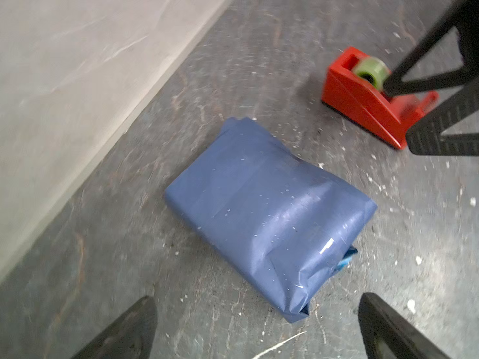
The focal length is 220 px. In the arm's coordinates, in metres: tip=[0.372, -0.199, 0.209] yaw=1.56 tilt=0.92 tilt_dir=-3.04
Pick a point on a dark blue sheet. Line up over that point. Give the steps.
Dark blue sheet: at (283, 217)
Going straight down, the gripper lands at: (276, 304)
Gap right in the image ≈ 0.011 m
Gap up in the image ≈ 0.076 m
Image right, in the arm's axes = (cos(yaw), sin(yaw)) = (cos(1.56), sin(1.56)) = (0.011, 1.000)
Image up, in the arm's axes = (-sin(yaw), cos(yaw)) = (-1.000, 0.011)
Move = gap right × image right + gap up × image up = 0.011 × (0.011, 1.000) + 0.076 × (-1.000, 0.011) = (-0.076, 0.012) m
Goal = tip + move = (0.372, -0.199) + (-0.076, 0.012) = (0.296, -0.187) m
Distance to move = √((-0.076)² + 0.012²) = 0.077 m
Lined up before the move (within 0.02 m)? 0.077 ≥ 0.02, so no
